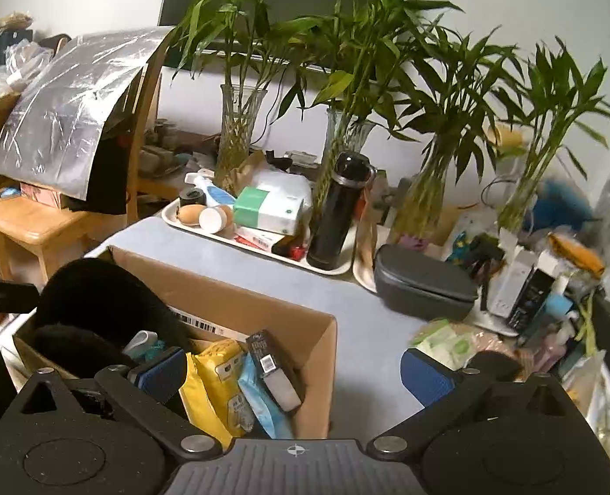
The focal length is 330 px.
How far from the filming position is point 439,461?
47 mm

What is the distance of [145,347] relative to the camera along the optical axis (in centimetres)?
28.6

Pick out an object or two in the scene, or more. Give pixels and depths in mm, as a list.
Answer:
- light blue pack (261, 401): 234 mm
- small black carton (269, 361): 274 mm

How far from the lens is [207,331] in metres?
0.344

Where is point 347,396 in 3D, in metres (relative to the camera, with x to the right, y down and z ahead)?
(0.062, 0.211, 0.432)

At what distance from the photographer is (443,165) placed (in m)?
0.705

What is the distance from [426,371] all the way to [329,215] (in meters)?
0.537

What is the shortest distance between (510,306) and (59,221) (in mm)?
1090

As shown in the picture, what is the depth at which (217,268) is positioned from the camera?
604 millimetres

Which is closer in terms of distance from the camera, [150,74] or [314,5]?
[150,74]

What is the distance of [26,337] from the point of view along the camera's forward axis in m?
0.196

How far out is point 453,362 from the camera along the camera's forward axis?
48.4 cm

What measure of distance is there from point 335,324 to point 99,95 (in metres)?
0.811

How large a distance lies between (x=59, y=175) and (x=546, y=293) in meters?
1.180

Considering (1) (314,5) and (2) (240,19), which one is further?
(1) (314,5)

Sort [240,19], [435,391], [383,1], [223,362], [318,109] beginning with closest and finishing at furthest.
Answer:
[435,391], [223,362], [383,1], [240,19], [318,109]

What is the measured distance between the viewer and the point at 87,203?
70.5 cm

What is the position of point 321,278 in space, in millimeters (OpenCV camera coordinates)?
(34, 61, 655)
